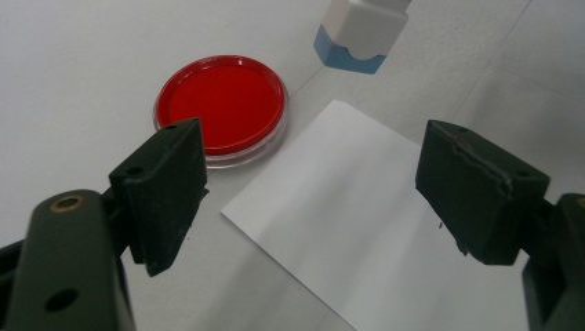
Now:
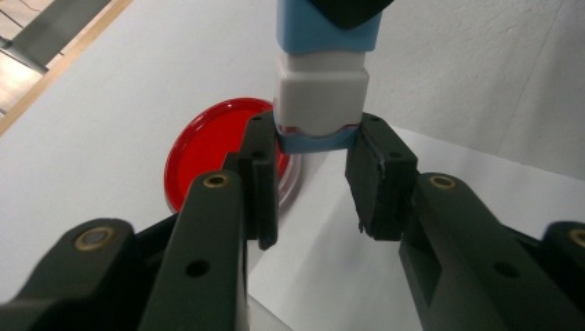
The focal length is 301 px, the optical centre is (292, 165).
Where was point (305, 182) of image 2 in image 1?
[287, 140]
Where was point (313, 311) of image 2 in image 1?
[281, 238]
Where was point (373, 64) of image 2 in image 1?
hidden
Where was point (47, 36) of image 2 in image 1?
out of view
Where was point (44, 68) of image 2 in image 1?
out of view
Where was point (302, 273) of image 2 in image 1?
[275, 209]
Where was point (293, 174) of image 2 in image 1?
[279, 131]
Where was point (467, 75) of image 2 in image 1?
[422, 93]
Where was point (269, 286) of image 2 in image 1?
[244, 214]
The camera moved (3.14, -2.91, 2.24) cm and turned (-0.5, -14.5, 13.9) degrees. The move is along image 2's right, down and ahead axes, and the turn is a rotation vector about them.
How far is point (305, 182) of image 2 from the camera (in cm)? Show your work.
Match in image 1: (287, 140)
Lens distortion: small
Without the rotation = (287, 140) rotated by (0.5, 14.5, -13.9) degrees = (357, 129)
Shift in y = 129 - 182 = -53 px
Pixels from centre = 129 - 165 = -36 px
Depth = (focal length * move down - pixels from centre * move ahead) / shift = (301 * (-2.91) - (-36) * 2.24) / (-53) = (-875.91 - (-80.64)) / (-53) = -795.27 / (-53) = 15.0 cm
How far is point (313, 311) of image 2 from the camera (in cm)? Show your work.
Match in image 1: (281, 238)
Lens distortion: small
Without the rotation = (281, 238) rotated by (0.5, 14.5, -13.9) degrees = (376, 229)
Shift in y = 229 - 311 = -82 px
Pixels from centre = 229 - 165 = 64 px
Depth = (focal length * move down - pixels from centre * move ahead) / shift = (301 * (-2.91) - 64 * 2.24) / (-82) = (-875.91 - 143.36) / (-82) = -1019.27 / (-82) = 12.4 cm
